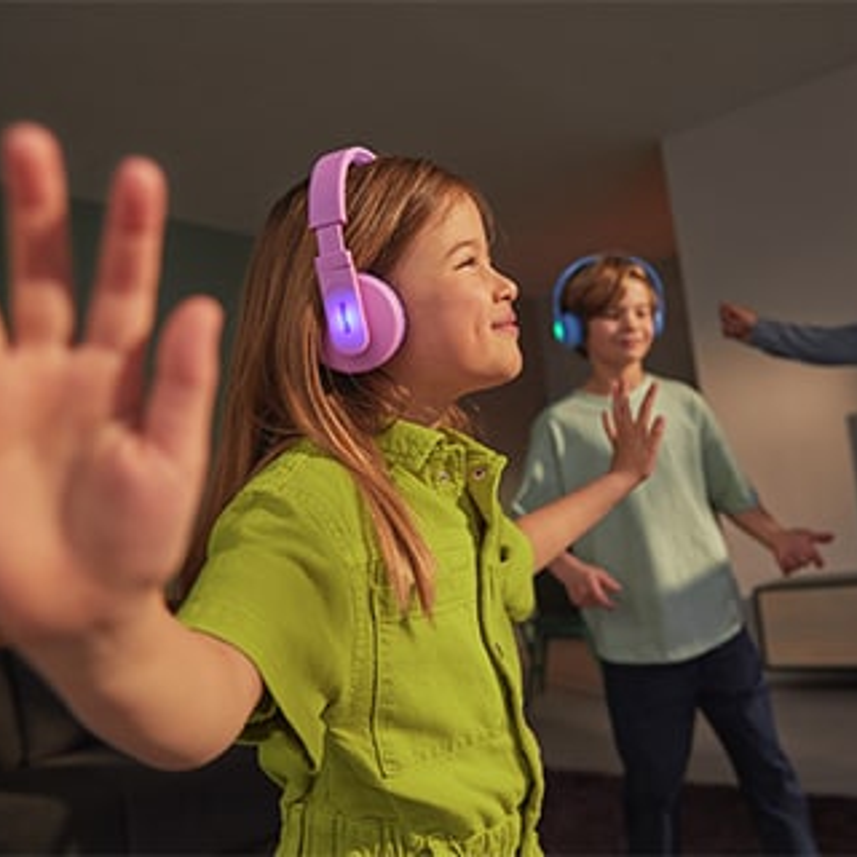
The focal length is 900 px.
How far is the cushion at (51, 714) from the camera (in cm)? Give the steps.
Opposite edges: (10, 651), (41, 760)
True size ≈ 29.4 cm
Apparent size = √((41 − 10)² + (760 − 651)²) = 113 px
Depth = focal length × true size / apparent size = 900 × 29.4 / 113 = 234.2 cm
